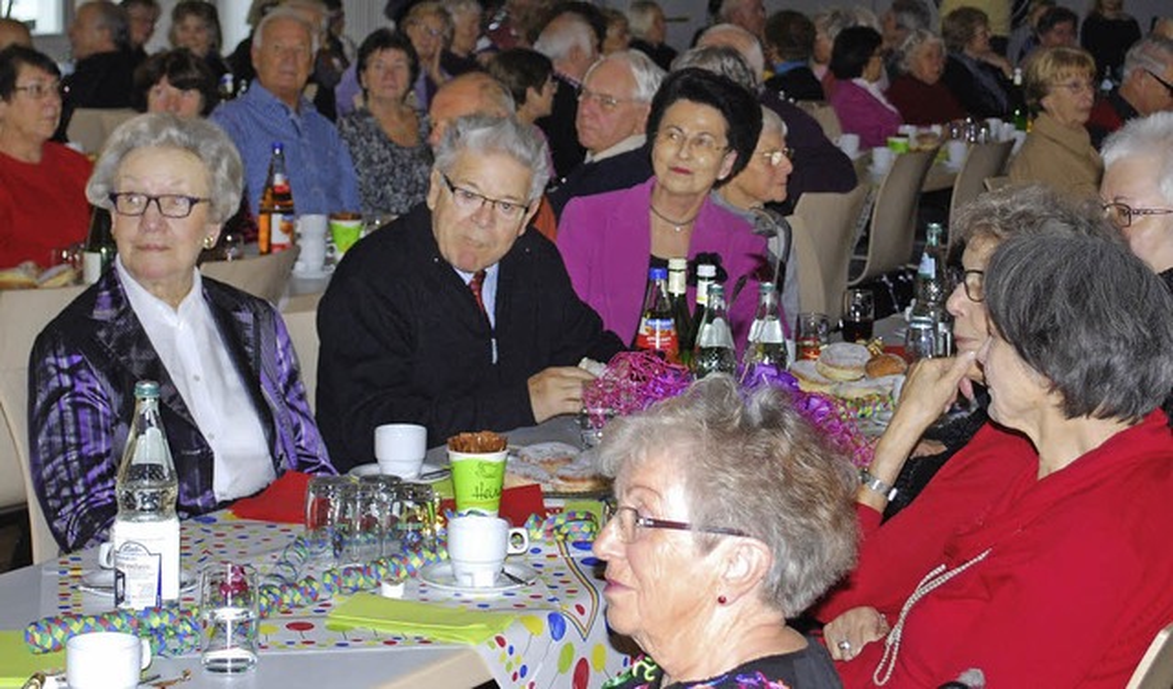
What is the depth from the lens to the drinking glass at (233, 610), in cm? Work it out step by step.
Edges: (228, 562), (228, 673)
Physical span parallel to the image plane ~ 14.3 cm
Span in pixels = 673 - 562 = 111 px
Focal length ~ 1800 px
Depth = focal length * physical span / span in pixels = 1800 * 14.3 / 111 = 231.9 cm
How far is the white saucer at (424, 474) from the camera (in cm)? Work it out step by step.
Edges: (348, 472), (448, 472)
Physical span parallel to the image plane ~ 17.8 cm
Span in pixels = 448 - 348 = 100 px
Depth = focal length * physical span / span in pixels = 1800 * 17.8 / 100 = 320.4 cm
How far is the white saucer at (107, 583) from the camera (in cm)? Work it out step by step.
Edges: (79, 581), (197, 581)
Physical span parallel to the image plane ~ 17.1 cm
Span in pixels = 197 - 79 = 118 px
Depth = focal length * physical span / span in pixels = 1800 * 17.1 / 118 = 260.8 cm
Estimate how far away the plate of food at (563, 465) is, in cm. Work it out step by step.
Edges: (505, 477), (607, 480)
Physical span parallel to the image plane ~ 18.3 cm
Span in pixels = sqrt((607 - 505)**2 + (480 - 477)**2) = 102 px
Depth = focal length * physical span / span in pixels = 1800 * 18.3 / 102 = 322.9 cm
